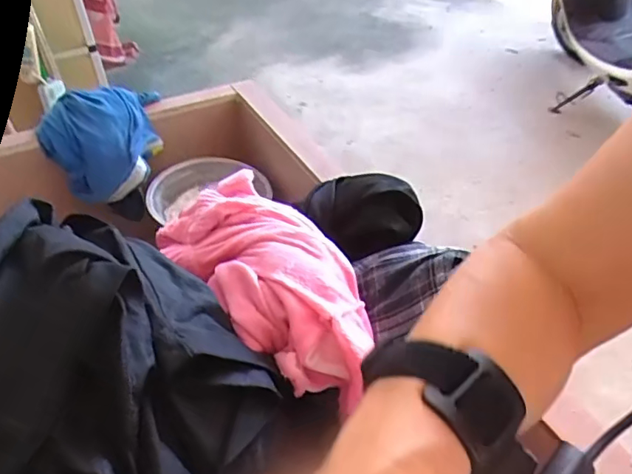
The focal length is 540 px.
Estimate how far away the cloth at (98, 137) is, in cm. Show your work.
Endpoints: (37, 141), (162, 141)
Actual size ≈ 16.9 cm
Size in the image = 162 − 37 = 125 px
Depth = focal length × actual size ÷ size in the image = 540 × 16.9 ÷ 125 = 73.0 cm
